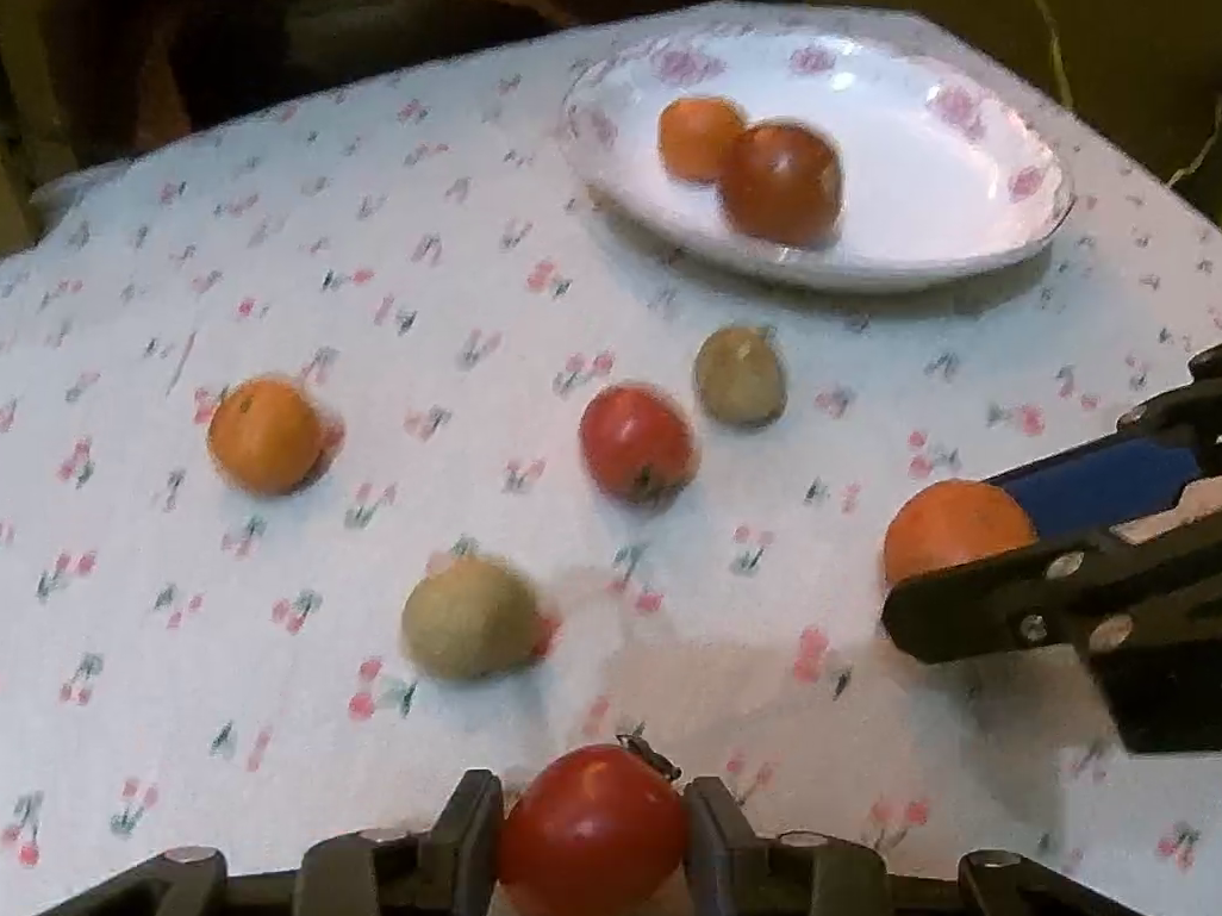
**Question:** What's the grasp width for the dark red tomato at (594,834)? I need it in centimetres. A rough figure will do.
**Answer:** Around 3 centimetres

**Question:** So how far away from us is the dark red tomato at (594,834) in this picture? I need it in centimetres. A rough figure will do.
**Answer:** Around 13 centimetres

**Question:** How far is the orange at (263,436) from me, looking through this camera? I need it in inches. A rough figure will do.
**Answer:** Around 8 inches

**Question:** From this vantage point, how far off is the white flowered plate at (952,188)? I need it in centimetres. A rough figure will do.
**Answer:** Around 29 centimetres

